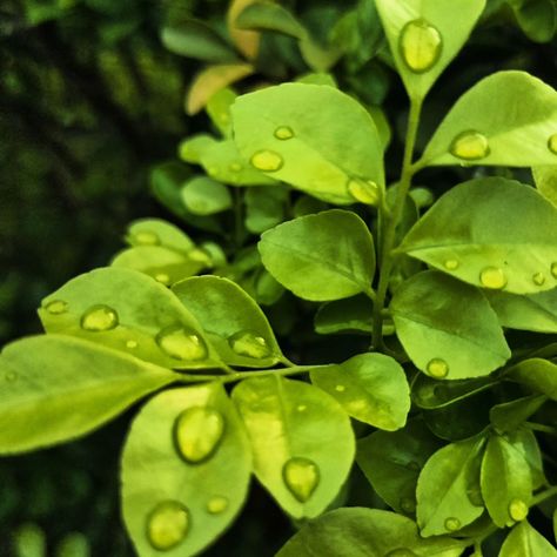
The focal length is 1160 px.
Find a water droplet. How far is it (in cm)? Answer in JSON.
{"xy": [198, 433], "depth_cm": 9.5}
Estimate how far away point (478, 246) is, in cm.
11.0
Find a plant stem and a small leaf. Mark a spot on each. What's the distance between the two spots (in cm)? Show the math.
Plant stem: pixel (395, 221), depth ≈ 11.2 cm
Small leaf: pixel (296, 442), depth ≈ 9.8 cm
Difference across the image ≈ 2.2 cm
Depth difference = 11.2 − 9.8 = 1.4 cm
Distance = √(difference across the image² + depth difference²) = √(2.2² + 1.4²) = 2.6 cm
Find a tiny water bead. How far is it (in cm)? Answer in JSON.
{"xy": [420, 45], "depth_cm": 10.8}
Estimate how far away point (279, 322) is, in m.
0.14
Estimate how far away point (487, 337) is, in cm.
10.8
